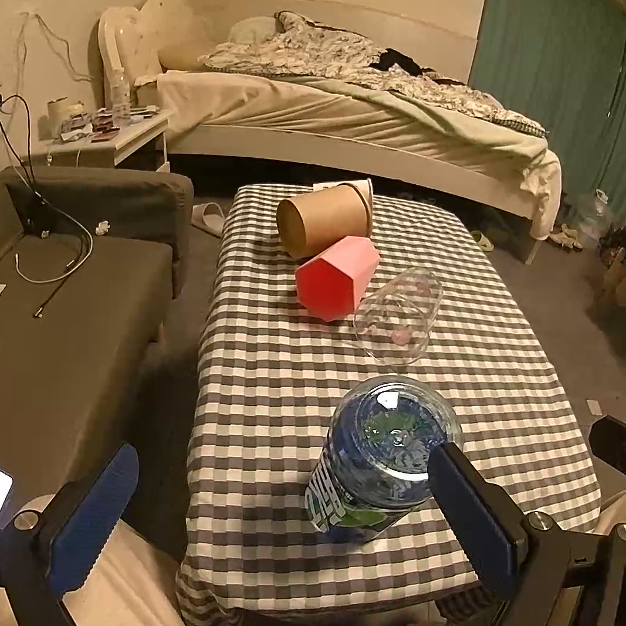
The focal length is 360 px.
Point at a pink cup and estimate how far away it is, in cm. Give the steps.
Pixel: (337, 285)
Edge pixels: (322, 251), (358, 306)
Size in the image = sqrt((358 - 322)^2 + (306 - 251)^2) = 66 px
Real size: about 6.1 cm
Depth = focal length * real size / size in the image = 360 * 6.1 / 66 = 33.3 cm
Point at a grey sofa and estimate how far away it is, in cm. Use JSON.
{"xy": [51, 357], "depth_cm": 54.1}
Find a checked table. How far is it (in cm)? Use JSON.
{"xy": [501, 388], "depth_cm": 32.6}
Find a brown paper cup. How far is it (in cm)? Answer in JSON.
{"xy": [325, 220], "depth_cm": 38.3}
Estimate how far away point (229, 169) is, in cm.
158.1
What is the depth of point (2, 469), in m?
0.392
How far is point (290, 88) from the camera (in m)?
1.165
